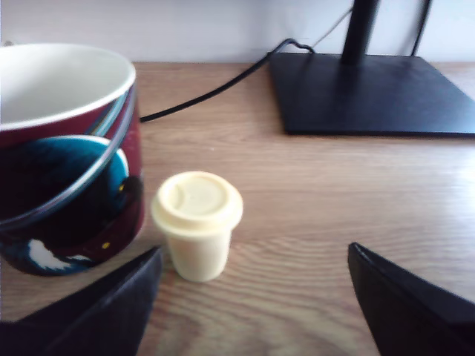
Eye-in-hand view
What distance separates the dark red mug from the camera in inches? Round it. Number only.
5

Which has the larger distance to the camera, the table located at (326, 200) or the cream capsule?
table

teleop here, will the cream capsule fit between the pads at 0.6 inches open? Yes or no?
no

